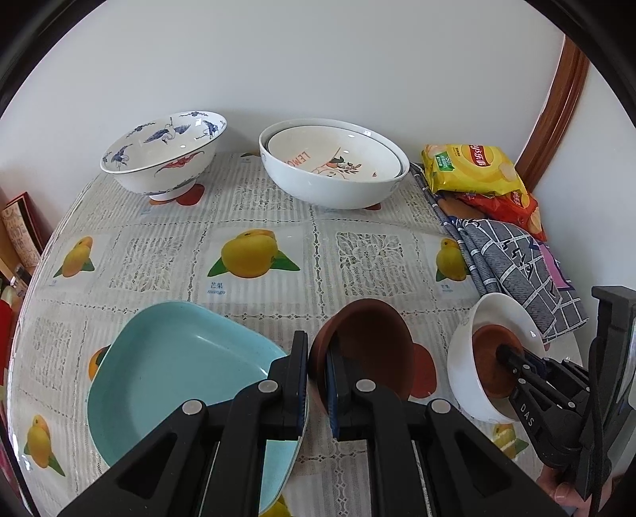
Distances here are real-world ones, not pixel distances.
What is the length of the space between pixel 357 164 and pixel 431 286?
0.218 metres

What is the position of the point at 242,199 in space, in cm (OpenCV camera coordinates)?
(-9.3, -10.0, 29.4)

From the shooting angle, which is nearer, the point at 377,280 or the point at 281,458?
the point at 281,458

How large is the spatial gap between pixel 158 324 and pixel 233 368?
6.8 centimetres

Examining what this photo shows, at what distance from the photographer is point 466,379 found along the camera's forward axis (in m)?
0.144

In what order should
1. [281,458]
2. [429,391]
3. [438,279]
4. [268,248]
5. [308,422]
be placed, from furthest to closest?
[438,279]
[268,248]
[429,391]
[308,422]
[281,458]

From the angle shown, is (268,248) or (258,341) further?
(268,248)

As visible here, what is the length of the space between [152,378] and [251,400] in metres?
0.137

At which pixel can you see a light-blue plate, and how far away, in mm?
(175, 374), 153 mm

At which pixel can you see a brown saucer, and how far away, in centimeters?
[374,350], 13.1 centimeters

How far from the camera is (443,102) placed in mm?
322

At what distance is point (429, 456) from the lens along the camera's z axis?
5.0 centimetres

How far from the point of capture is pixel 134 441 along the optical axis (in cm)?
11.1

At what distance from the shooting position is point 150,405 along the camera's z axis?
0.134 m

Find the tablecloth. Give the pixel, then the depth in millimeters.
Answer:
[254, 207], 286 millimeters

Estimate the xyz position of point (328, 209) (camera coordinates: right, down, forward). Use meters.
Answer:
(0.017, -0.086, 0.304)

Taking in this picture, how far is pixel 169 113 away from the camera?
0.287 metres

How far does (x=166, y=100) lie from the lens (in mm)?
266

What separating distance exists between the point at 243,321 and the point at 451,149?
0.410 metres

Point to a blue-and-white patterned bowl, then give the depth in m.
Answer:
(163,155), 0.296 m

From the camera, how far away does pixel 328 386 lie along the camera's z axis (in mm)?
86
